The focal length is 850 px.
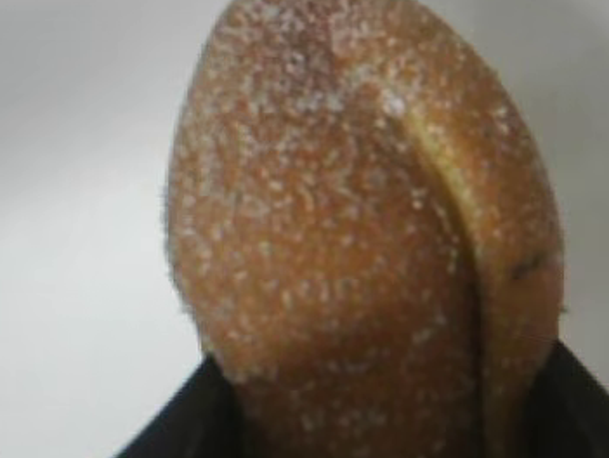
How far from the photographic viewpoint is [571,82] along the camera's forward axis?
191mm

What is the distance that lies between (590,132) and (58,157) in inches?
5.44

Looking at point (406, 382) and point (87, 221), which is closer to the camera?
point (406, 382)

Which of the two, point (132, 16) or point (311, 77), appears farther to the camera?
point (132, 16)

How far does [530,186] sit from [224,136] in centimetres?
3.9

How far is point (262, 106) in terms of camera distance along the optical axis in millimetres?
106

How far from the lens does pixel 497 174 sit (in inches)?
4.08

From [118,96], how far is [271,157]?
13.3cm

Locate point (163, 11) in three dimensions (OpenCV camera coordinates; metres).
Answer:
(-0.035, -0.054, 0.217)

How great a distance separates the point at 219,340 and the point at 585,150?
12.1 centimetres

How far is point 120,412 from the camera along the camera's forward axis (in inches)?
9.83

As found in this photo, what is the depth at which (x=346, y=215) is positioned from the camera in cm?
9.9

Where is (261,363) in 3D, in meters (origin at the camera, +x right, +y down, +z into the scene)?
(-0.005, 0.016, 0.100)

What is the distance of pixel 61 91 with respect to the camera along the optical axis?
0.755 ft

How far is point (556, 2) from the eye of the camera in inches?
7.42

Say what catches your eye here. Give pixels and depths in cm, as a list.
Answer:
- bread [358,287]: 9.7 cm

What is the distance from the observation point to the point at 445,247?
10.0 centimetres

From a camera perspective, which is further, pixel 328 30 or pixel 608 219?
pixel 608 219
